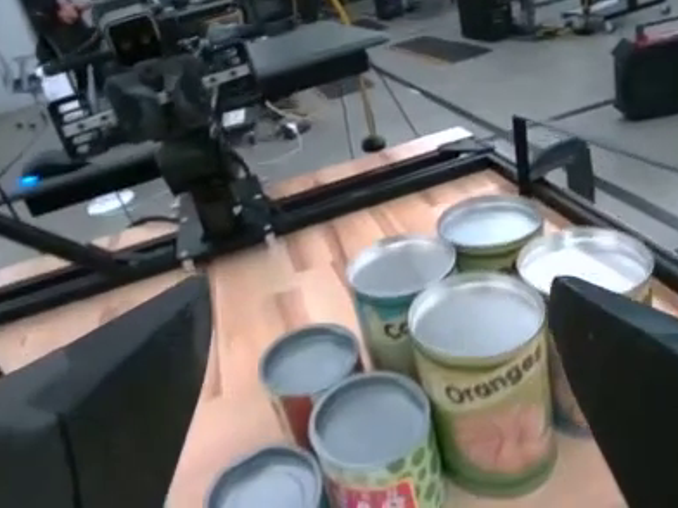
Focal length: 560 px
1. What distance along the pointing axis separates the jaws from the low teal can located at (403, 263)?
21.1 cm
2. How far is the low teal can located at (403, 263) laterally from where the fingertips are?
Right by 3.0 cm
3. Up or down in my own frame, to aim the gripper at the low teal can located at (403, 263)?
Down
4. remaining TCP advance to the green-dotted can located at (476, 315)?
15.0 cm
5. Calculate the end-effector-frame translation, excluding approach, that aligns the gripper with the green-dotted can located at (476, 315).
Right by 6.0 cm, down by 9.9 cm
